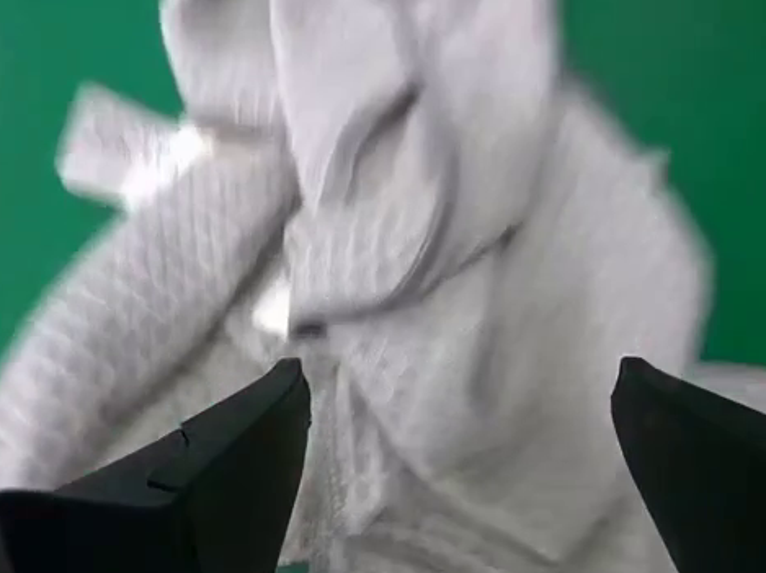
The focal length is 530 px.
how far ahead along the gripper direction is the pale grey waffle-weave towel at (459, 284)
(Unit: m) 0.077
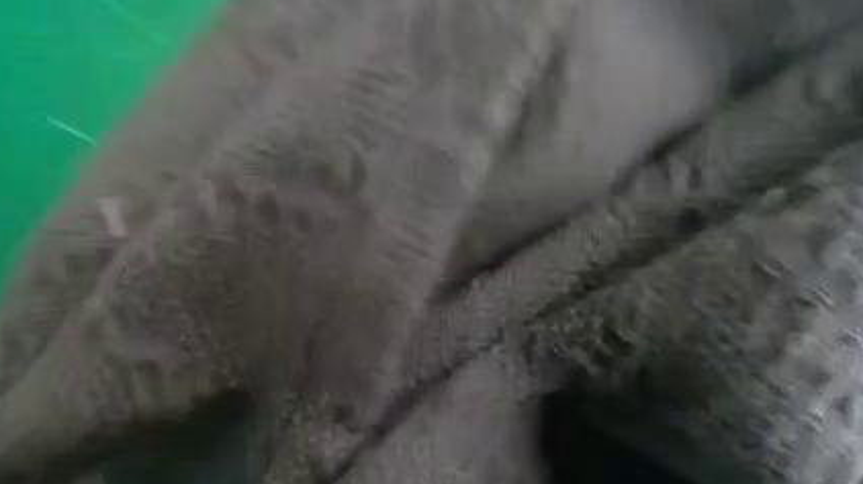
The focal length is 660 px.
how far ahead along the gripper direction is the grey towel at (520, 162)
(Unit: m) 0.007
